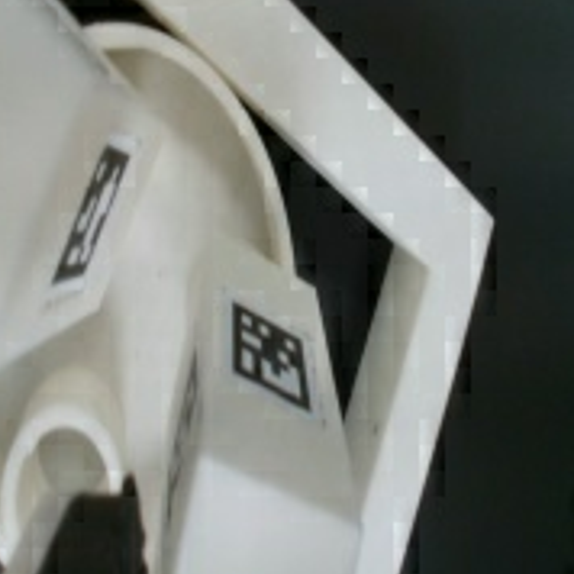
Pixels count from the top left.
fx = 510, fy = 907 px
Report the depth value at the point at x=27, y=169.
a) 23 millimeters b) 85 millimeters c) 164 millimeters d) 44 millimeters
b)
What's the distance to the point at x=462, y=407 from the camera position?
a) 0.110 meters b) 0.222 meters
b)
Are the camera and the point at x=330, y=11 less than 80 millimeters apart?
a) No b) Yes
a)
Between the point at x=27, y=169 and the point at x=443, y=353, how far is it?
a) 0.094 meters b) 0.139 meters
b)
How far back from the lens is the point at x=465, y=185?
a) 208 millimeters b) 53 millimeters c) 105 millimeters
a)
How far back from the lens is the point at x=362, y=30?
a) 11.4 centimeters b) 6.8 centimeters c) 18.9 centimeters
c)
